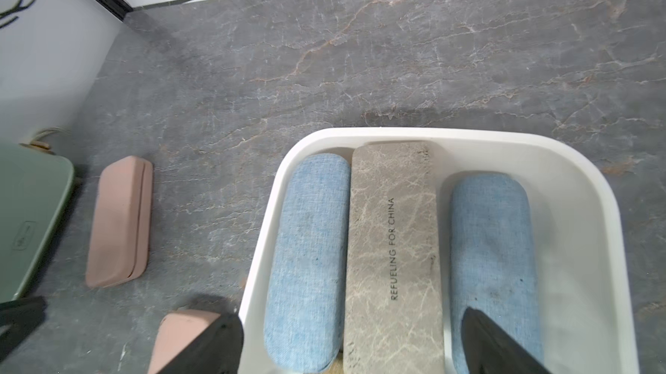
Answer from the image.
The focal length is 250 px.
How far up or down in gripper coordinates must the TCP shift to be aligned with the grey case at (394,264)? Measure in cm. 4.1 centimetres down
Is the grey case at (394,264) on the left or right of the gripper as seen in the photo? right
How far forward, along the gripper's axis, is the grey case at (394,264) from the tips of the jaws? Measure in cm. 7.3 centimetres
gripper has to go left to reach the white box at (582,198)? no
